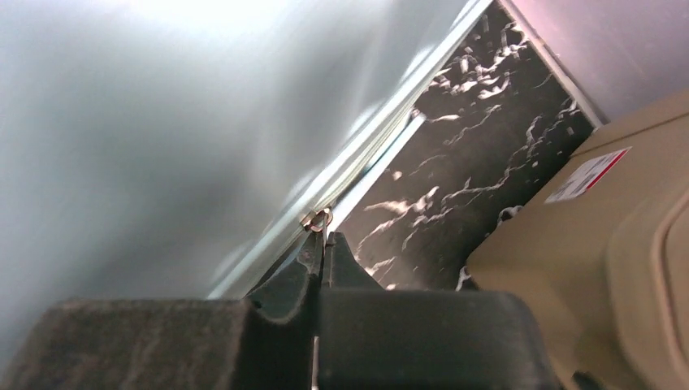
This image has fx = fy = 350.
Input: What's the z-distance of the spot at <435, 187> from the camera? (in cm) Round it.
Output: Roughly 29 cm from the viewpoint.
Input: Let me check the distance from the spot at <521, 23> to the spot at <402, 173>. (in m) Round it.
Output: It's about 0.20 m.
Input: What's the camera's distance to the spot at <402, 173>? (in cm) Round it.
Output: That's 29 cm.
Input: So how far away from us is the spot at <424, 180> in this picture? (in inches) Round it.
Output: I'd say 12 in.
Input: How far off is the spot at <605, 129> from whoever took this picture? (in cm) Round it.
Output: Its depth is about 30 cm.
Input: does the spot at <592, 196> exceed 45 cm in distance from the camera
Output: No.
